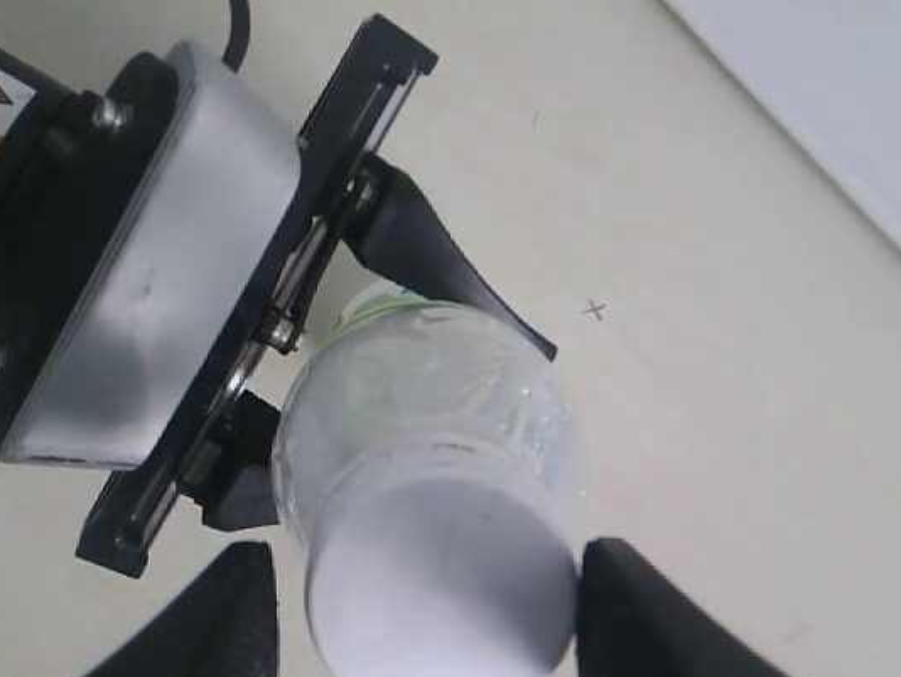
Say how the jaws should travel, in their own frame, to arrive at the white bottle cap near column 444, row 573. 0.2 cm to the right, 0.6 cm up, 0.0 cm back
